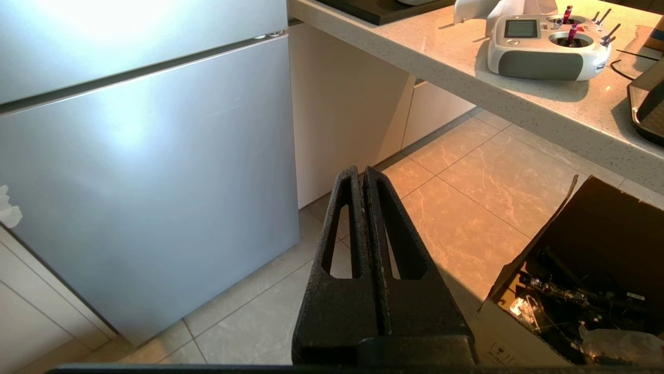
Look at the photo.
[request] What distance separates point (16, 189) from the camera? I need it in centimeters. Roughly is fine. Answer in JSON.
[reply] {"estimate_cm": 55}
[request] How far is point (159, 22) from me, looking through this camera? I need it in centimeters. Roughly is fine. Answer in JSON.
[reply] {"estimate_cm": 55}
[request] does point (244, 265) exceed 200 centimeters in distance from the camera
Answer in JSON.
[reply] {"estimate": false}
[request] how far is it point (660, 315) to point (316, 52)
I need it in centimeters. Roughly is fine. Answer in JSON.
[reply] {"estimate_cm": 132}
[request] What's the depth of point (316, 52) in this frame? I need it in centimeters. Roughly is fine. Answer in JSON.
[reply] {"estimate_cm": 89}
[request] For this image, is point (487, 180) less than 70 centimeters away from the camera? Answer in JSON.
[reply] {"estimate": false}
